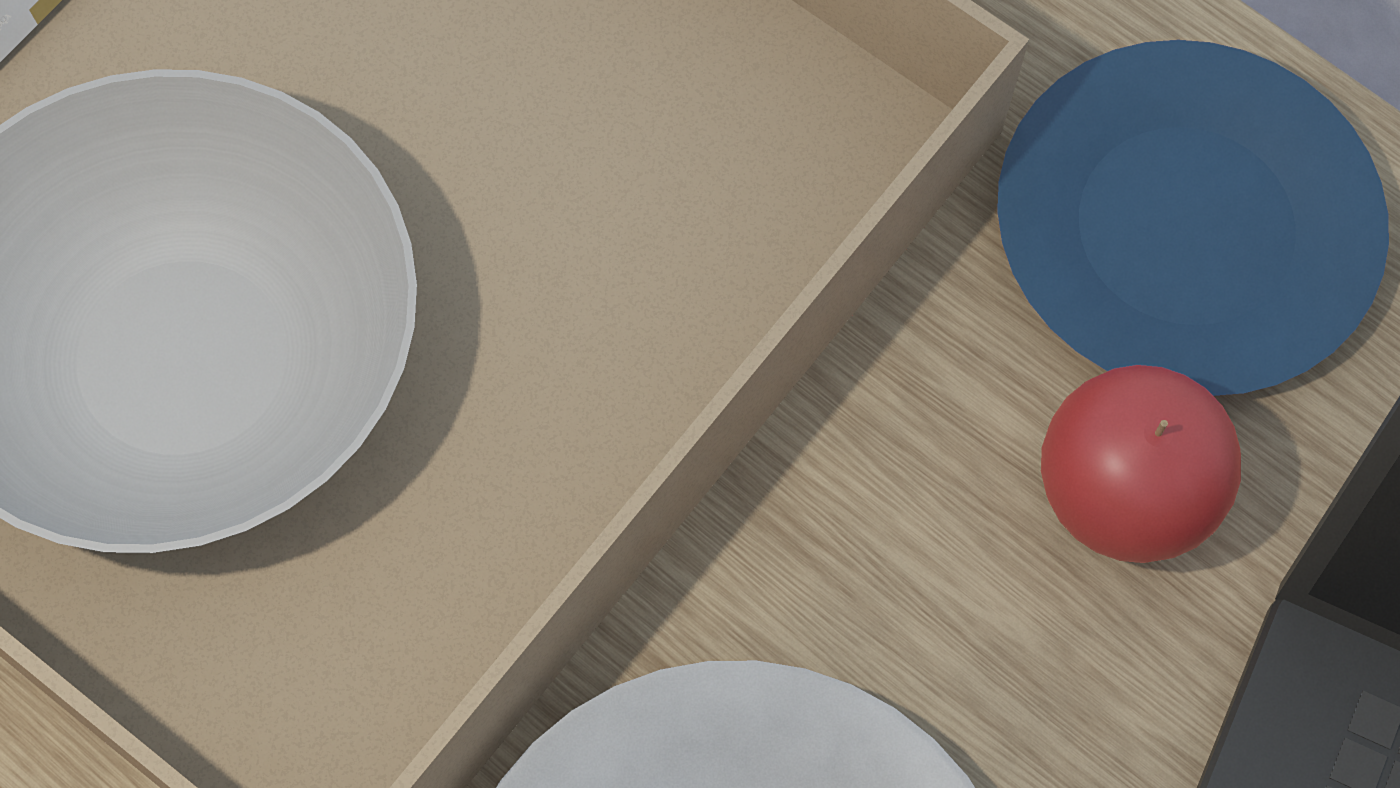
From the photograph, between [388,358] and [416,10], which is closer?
[388,358]

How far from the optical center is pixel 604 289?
0.913 meters

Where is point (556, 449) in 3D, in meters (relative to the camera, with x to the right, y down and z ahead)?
(-0.054, 0.021, 0.890)

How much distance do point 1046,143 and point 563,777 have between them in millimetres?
312

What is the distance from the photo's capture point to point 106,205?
35.59 inches

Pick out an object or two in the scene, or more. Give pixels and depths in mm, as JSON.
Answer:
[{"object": "plate", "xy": [1193, 215], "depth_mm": 927}]

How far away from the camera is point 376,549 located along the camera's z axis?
0.875 metres

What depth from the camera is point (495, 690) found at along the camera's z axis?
2.589 ft

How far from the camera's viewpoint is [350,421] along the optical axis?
0.859 m

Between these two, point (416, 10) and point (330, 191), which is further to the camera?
point (416, 10)

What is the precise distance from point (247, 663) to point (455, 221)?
0.190 meters

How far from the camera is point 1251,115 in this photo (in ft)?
3.075

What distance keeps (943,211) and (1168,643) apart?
19.0cm

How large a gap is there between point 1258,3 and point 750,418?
2.066 feet

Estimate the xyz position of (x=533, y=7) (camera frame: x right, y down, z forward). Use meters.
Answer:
(-0.067, -0.156, 0.957)

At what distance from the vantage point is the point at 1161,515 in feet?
2.719

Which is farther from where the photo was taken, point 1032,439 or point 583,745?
point 1032,439

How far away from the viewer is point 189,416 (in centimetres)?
88.8
